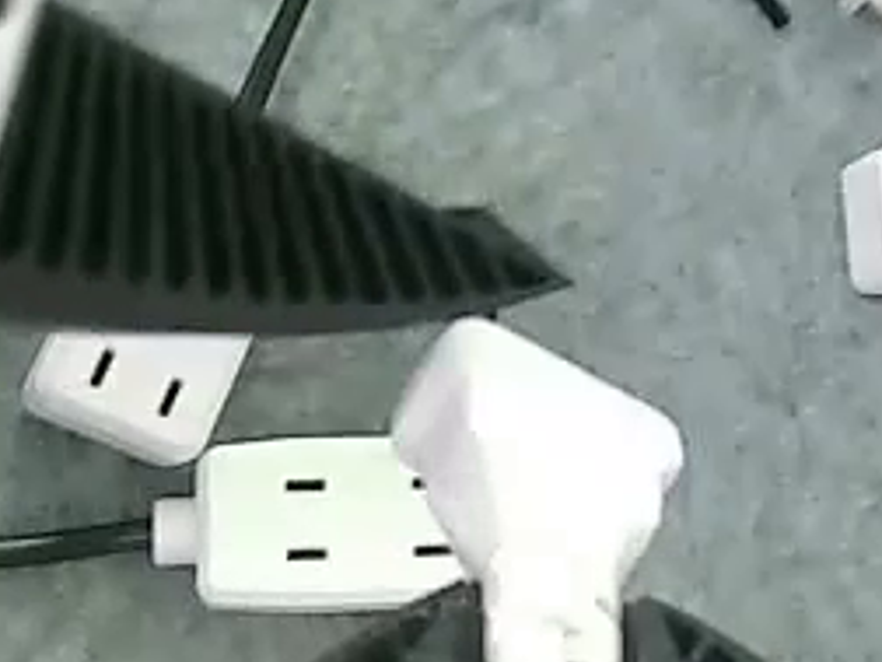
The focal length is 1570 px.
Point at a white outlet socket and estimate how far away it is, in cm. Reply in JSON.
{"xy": [309, 523], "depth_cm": 27.0}
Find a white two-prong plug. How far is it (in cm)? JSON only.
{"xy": [544, 467], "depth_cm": 13.3}
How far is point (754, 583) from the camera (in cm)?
32.6
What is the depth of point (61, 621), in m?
0.271
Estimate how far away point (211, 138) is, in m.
0.120
